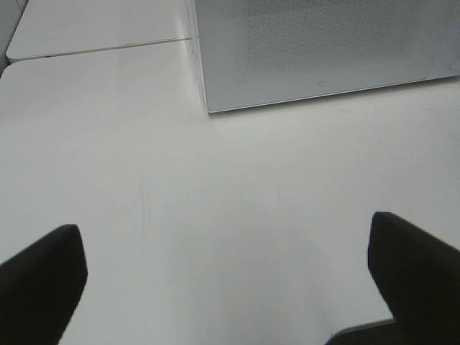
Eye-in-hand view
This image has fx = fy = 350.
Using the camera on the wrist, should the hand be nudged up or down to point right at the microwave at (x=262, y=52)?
Up

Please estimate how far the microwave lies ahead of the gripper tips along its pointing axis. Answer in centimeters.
About 37.6 cm

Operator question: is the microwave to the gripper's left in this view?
Nope

